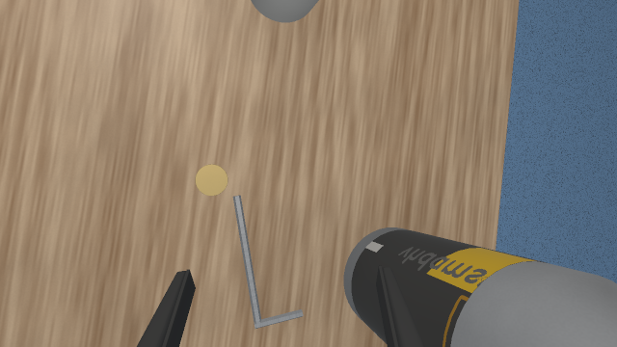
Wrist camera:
- Please estimate the fingertips' distance from the hex key.
Options: 6 cm | 4 cm | 10 cm | 3 cm
- 10 cm
- How far would the fingers have to move in a straight line to touch the coin?
Options: 7 cm | 11 cm
- 11 cm
- Compute the lateral displacement of the bottle from the center of the fingertips.
Options: left by 7 cm | right by 7 cm
- right by 7 cm
- How much more must the gripper move forward for its fingers to be level with the spot at (215,227)?
Options: 14 cm | 8 cm | 25 cm
- 8 cm
- What is the remaining forward travel for the fingers to reach the spot at (231,253)?
Options: 30 cm | 61 cm | 14 cm | 7 cm
- 7 cm
- need to line the fingers up with the spot at (215,227), which way, left or right?
Options: right | left
- left
- Does the TCP fall short of the spot at (32,336) after 4.6 cm along its heading?
Options: Yes | No
- No
